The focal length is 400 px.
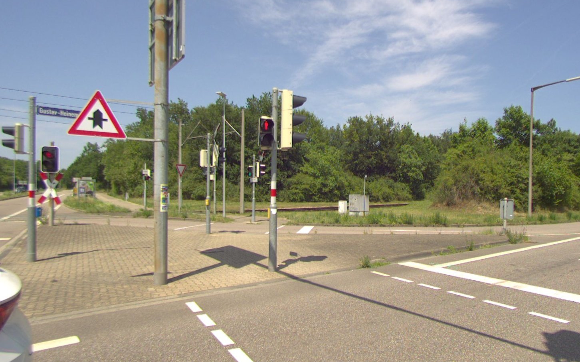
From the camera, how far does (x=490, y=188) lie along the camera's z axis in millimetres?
32277

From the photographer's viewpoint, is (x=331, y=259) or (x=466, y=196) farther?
(x=466, y=196)

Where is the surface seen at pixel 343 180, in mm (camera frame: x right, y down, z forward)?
(6865, -47, 49971)

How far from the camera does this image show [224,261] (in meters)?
8.81

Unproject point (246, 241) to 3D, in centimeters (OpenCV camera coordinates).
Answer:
(-132, 182, 1234)

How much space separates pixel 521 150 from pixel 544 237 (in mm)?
27080

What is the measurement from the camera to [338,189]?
50.7 metres

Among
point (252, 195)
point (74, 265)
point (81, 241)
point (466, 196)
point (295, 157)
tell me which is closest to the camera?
point (74, 265)

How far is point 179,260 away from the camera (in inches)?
352

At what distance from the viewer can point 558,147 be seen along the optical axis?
36.3 meters

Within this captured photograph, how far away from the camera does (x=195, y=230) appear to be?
653 inches

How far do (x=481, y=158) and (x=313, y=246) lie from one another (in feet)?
94.0

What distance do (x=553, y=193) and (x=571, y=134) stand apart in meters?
14.3

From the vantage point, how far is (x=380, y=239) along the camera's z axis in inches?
502

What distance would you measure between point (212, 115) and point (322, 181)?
1599 cm

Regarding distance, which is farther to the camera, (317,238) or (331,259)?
(317,238)

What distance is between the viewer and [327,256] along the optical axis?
9.65m

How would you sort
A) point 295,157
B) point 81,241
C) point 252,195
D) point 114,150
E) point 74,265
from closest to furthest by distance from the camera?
1. point 74,265
2. point 81,241
3. point 252,195
4. point 295,157
5. point 114,150

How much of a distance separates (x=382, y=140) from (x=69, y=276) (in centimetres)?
5623

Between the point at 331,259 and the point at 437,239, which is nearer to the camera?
the point at 331,259

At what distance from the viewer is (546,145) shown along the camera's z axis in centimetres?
3612

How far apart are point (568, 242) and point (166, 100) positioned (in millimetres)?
13729

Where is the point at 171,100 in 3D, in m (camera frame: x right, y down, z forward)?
(-2.01, -1.31, 6.98)
